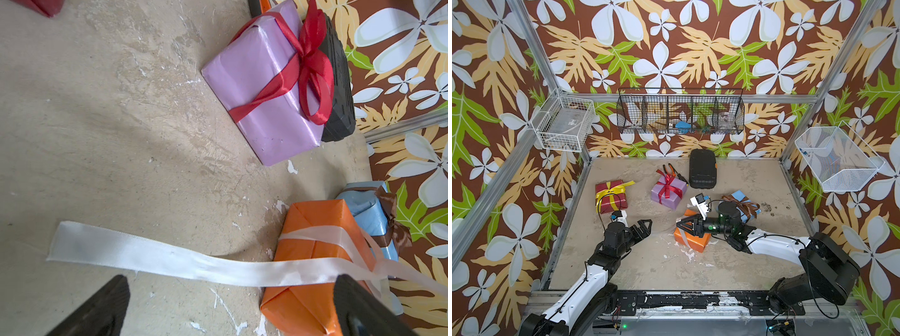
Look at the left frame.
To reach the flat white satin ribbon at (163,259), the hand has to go left.
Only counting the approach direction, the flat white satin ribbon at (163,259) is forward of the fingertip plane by 5.3 centimetres.
